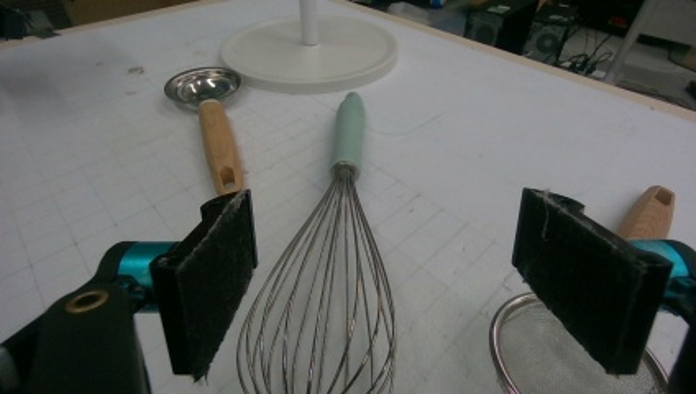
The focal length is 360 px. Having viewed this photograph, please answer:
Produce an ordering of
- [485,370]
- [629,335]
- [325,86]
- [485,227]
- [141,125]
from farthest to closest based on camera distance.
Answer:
[325,86] → [141,125] → [485,227] → [485,370] → [629,335]

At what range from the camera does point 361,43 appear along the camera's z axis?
423 millimetres

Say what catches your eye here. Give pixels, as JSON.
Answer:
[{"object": "strainer mesh", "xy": [534, 353]}, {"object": "whisk wires", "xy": [329, 288]}]

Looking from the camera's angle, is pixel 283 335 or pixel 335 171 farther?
pixel 335 171

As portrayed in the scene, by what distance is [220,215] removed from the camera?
0.08m

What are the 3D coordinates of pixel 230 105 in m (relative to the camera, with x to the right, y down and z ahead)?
(-0.112, -0.086, 0.339)

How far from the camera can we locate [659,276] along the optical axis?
61mm

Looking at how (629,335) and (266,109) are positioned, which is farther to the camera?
(266,109)

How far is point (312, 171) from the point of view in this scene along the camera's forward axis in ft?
0.88

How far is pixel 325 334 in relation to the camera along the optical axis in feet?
0.58

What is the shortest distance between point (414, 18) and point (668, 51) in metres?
1.43

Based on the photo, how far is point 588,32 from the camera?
2098mm

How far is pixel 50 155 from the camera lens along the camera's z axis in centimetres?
28.4

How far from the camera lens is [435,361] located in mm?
168

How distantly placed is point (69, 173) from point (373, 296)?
24.6 cm

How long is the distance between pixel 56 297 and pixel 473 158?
0.28 metres

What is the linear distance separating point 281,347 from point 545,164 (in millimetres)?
234

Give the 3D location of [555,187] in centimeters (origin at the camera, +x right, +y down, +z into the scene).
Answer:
(15.0, -0.6, 25.6)
